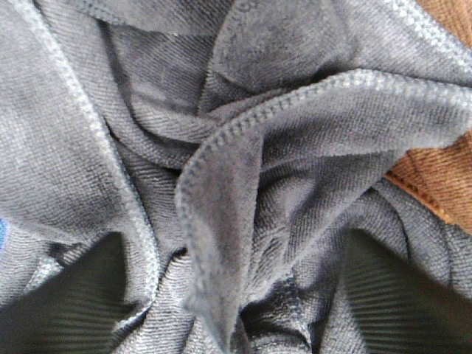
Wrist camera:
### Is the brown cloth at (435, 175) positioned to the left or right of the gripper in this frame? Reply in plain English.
The answer is right.

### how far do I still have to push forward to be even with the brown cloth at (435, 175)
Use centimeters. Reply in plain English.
1.7 cm from the fingertips.

